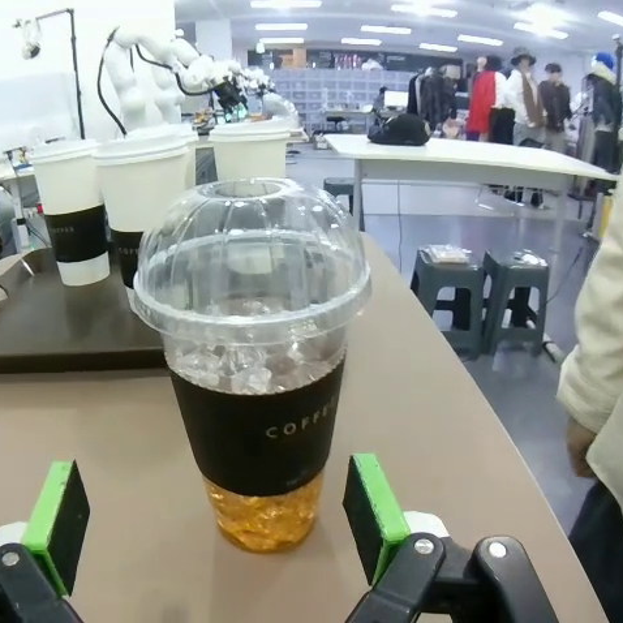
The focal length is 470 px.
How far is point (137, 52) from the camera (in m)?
1.959
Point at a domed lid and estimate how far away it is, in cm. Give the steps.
Location: (252, 261)
Endpoints: (140, 261), (365, 261)
Size in the image = 365 - 140 = 225 px
Real size: about 8.1 cm
Depth = focal length * real size / size in the image = 470 * 8.1 / 225 = 16.9 cm
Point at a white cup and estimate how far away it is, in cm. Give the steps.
Location: (248, 147)
Endpoints: (214, 152), (285, 148)
Size in the image = sqrt((285 - 214)^2 + (152 - 148)^2) = 71 px
Real size: about 7.5 cm
Depth = focal length * real size / size in the image = 470 * 7.5 / 71 = 49.6 cm
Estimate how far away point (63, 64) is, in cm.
207.3
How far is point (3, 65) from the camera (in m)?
2.085
